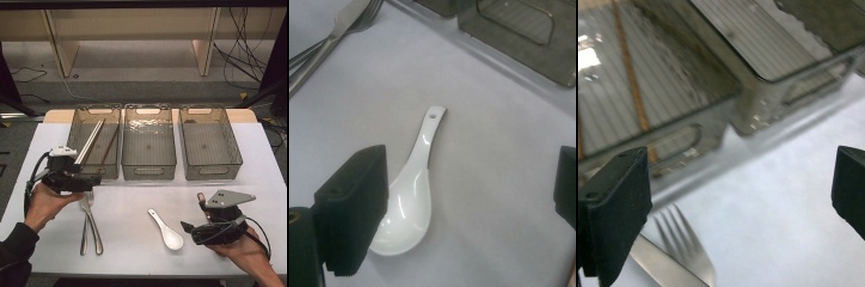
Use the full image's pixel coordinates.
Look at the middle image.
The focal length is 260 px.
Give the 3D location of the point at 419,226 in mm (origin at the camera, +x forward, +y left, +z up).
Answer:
(169, 8, -54)

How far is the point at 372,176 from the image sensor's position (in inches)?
3.27

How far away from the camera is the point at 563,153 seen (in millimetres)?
91

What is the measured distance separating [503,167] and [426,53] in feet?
0.517

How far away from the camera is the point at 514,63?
10.31 inches

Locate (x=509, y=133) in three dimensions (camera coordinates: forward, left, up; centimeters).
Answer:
(21.8, -6.6, 0.9)

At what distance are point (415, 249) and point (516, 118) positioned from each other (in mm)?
137

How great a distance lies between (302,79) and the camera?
278mm

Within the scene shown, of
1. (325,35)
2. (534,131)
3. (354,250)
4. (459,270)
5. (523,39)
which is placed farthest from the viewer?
(325,35)

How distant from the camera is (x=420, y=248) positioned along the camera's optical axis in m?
0.177

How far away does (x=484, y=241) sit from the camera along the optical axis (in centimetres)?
17.4

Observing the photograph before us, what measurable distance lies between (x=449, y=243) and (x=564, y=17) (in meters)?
0.188

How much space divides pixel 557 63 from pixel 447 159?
13.0 centimetres

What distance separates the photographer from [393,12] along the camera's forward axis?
0.333 meters

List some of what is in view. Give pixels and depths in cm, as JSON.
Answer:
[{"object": "white ceramic soup spoon", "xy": [410, 194], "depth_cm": 18.6}]

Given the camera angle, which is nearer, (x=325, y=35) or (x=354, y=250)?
(x=354, y=250)

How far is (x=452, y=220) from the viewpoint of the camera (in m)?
0.184

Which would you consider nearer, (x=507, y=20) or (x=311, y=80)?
(x=507, y=20)
